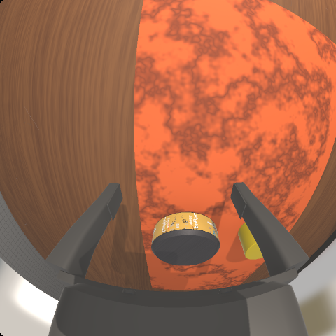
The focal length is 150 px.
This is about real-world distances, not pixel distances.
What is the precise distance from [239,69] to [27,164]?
0.30m

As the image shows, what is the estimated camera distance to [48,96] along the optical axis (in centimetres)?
12.0

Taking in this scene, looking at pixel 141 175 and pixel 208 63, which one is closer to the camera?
pixel 208 63

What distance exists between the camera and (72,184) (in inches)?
6.81

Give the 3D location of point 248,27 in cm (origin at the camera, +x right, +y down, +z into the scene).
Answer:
(6.9, -12.6, 7.8)

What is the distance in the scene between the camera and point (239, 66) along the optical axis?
3.87 inches

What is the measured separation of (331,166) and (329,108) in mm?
97

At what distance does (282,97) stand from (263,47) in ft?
0.17

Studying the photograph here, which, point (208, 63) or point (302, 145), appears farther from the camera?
point (302, 145)

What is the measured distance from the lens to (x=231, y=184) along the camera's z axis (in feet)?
0.50

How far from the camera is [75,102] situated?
4.90 inches

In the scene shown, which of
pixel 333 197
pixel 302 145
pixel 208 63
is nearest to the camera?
pixel 208 63

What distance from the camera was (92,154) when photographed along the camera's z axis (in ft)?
0.49

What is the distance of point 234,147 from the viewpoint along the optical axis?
0.13 meters

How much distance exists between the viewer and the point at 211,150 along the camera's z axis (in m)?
0.14

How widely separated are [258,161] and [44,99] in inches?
9.93

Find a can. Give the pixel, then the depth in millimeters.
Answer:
[185,239], 148 millimeters

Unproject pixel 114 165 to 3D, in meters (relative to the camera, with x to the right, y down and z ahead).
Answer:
(-0.057, -0.003, 0.155)
